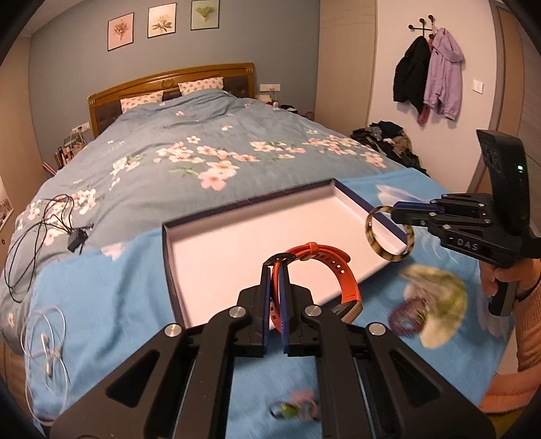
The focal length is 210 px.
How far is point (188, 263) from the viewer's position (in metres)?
0.245

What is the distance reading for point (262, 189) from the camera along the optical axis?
0.516 metres

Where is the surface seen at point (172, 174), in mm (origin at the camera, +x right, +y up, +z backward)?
(-269, 116, -503)

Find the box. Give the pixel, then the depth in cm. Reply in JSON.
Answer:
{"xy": [189, 257], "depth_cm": 25.3}

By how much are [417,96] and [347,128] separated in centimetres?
102.4

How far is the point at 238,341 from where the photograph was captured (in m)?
0.063

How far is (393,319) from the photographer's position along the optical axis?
18.0cm

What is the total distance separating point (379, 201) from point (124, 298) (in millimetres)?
438

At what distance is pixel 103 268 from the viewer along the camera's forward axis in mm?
217

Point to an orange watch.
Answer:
(325, 270)

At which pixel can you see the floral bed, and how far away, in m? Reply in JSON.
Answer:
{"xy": [203, 142], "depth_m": 0.791}

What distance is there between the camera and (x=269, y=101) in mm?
2125

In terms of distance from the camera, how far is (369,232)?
0.615 feet

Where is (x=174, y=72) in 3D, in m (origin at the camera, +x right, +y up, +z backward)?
(-0.971, 1.434, -1.511)

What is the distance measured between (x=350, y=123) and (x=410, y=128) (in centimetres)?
75.4

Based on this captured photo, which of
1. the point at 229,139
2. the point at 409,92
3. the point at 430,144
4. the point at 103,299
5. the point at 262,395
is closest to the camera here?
the point at 262,395

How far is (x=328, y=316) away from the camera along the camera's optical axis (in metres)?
0.071

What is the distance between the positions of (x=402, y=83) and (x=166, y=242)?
1806mm

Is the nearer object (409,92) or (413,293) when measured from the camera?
(413,293)

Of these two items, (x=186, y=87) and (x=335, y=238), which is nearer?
(x=335, y=238)
